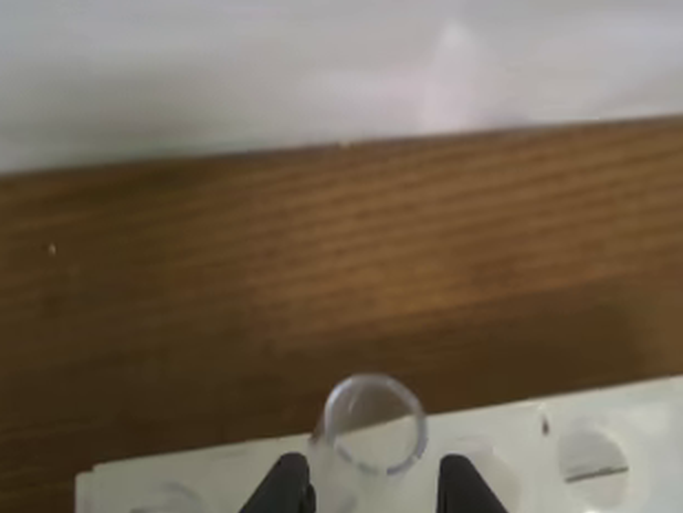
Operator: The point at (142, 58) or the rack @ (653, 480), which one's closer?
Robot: rack @ (653, 480)
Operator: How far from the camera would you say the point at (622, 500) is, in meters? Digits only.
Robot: 0.142
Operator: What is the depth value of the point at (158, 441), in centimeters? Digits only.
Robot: 23.5
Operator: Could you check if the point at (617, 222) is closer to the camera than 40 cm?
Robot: yes
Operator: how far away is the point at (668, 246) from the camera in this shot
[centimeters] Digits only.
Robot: 28.7
